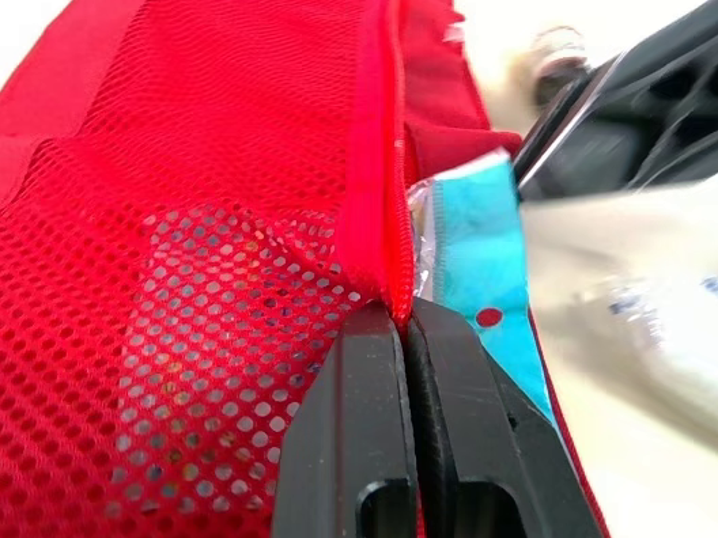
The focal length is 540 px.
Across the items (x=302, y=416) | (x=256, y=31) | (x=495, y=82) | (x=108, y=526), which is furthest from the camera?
(x=495, y=82)

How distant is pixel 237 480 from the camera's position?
0.294 ft

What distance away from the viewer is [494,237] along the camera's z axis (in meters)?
0.119

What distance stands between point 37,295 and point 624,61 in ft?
0.430

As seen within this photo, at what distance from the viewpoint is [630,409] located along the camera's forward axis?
0.141 m

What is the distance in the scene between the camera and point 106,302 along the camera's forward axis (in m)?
0.114

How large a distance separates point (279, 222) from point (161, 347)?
4.0cm

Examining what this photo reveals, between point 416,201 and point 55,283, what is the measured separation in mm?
82

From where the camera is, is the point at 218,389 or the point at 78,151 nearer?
the point at 218,389

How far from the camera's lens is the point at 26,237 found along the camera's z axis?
0.125m

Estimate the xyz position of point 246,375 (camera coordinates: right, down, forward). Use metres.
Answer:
(-0.021, 0.020, 0.101)

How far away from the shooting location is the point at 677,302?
0.459ft

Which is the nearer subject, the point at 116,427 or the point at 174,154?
the point at 116,427

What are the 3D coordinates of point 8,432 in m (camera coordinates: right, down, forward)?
(-0.063, 0.029, 0.093)

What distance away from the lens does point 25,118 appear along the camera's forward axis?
0.539 feet

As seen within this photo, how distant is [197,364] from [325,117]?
78mm

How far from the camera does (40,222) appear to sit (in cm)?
12.9

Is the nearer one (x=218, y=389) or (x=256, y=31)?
(x=218, y=389)

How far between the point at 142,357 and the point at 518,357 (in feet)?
0.247

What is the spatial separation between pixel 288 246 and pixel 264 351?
1.10 inches

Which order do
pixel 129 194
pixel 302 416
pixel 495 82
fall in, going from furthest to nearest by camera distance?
pixel 495 82 > pixel 129 194 > pixel 302 416

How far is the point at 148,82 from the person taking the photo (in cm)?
16.5

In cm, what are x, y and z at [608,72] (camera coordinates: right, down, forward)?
(5.1, -4.0, 10.9)
